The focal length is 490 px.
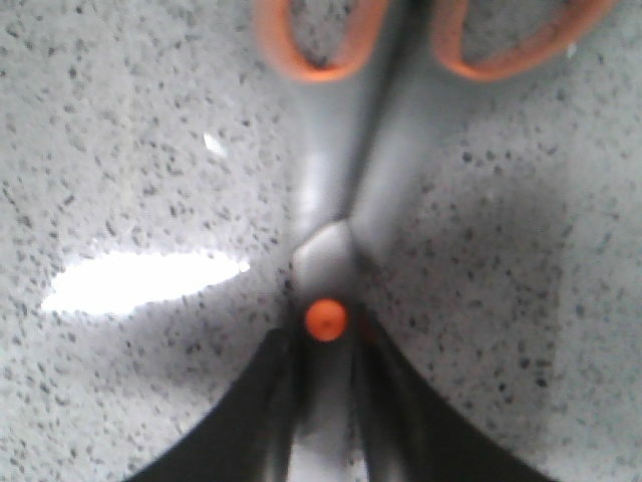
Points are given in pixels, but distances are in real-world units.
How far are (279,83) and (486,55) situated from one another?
48 mm

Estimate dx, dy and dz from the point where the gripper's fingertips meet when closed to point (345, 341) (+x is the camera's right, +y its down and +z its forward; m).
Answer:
(0.004, -0.004, 0.005)

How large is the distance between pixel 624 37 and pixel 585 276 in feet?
0.185

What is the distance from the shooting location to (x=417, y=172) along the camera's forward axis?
0.387 feet

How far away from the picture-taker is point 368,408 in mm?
96

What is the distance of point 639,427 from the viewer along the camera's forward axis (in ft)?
0.421

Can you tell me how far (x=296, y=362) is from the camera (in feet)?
0.401

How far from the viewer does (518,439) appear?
0.423 feet

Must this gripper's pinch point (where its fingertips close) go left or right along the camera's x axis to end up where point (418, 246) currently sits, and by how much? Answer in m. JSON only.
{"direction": "right", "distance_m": 0.022}

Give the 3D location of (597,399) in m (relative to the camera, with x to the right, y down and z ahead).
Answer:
(0.071, 0.043, 0.127)

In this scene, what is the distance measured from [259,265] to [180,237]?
0.021m

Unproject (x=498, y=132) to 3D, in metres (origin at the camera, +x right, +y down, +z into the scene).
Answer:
(0.043, -0.023, 0.117)

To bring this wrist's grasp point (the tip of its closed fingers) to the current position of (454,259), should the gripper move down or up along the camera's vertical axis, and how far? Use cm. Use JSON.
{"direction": "up", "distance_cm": 2.4}

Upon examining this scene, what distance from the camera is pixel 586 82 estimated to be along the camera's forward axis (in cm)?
11.6

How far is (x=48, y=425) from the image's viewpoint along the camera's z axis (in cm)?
12.8

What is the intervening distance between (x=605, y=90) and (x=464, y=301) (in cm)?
5.9

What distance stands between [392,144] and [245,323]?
0.187ft

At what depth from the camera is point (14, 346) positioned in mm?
125

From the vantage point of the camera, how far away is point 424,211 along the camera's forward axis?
0.120 meters

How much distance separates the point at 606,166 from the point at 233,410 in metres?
0.101

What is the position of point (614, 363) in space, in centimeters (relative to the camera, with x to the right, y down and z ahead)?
(7.5, 3.4, 12.6)

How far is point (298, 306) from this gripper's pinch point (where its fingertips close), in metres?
0.016
